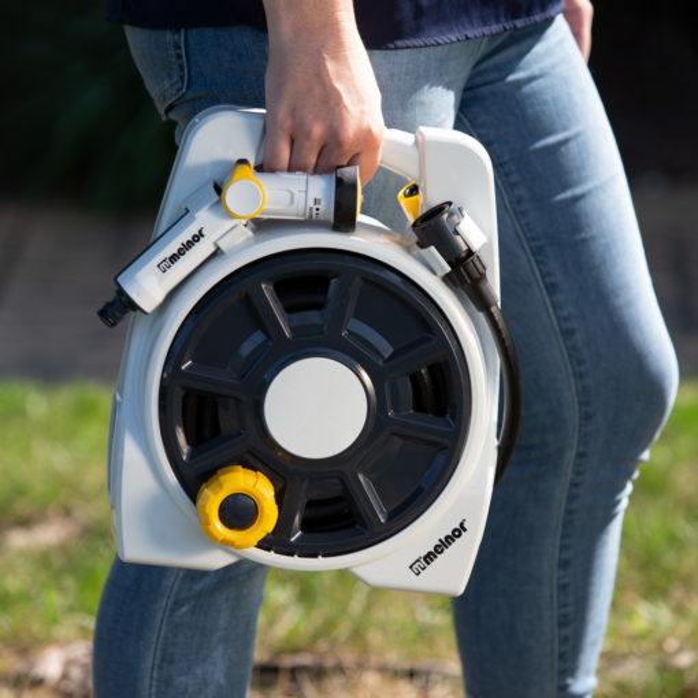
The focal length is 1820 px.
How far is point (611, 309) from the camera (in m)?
1.48
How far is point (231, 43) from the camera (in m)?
1.36
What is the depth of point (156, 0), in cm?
136.4
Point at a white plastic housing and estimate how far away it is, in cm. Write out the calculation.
Position in the image: (153, 334)
Opposite edges: (264, 560), (392, 133)
Size in pixels = sqrt((392 - 264)^2 + (560 - 133)^2) = 446 px
Actual size: about 32.7 cm
Distance from the camera = focal length * actual size / size in pixels = 1820 * 32.7 / 446 = 133.4 cm
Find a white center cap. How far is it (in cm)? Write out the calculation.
Position in the image: (315, 408)
Opposite edges: (268, 429), (363, 386)
Size in pixels = sqrt((363 - 268)^2 + (429 - 386)^2) = 104 px
Actual size: about 7.5 cm
Distance from the camera = focal length * actual size / size in pixels = 1820 * 7.5 / 104 = 131.2 cm
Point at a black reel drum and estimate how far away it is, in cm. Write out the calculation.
Position in the image: (309, 419)
Opposite edges: (178, 331), (457, 463)
Size in pixels = sqrt((457 - 178)^2 + (463 - 331)^2) = 309 px
Actual size: about 22.4 cm
Distance from the camera = focal length * actual size / size in pixels = 1820 * 22.4 / 309 = 131.9 cm
